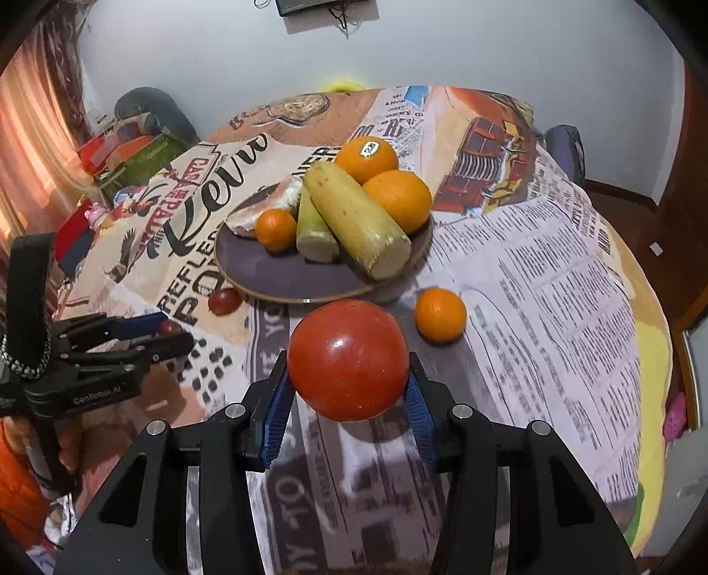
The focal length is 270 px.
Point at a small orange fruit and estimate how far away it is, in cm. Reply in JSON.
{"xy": [441, 312], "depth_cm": 15.7}
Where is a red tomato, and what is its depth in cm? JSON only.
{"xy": [348, 352], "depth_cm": 9.0}
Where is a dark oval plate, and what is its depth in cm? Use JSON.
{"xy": [283, 278], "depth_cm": 20.8}
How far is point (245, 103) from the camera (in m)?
1.11
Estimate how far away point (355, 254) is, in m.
0.17
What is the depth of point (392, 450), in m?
0.13
